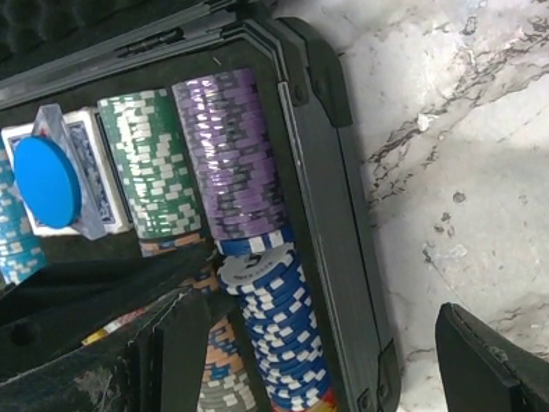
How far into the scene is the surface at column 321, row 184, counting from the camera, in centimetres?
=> It's roughly 23.4cm from the lens.
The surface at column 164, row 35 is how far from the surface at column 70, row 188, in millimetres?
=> It's about 94mm.
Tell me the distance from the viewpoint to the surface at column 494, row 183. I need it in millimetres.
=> Roughly 229mm from the viewpoint.
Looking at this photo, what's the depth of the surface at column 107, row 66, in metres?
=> About 0.278m from the camera.
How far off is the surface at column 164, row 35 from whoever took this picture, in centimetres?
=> Around 24.9cm.
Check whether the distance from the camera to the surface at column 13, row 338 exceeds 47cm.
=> Nope.
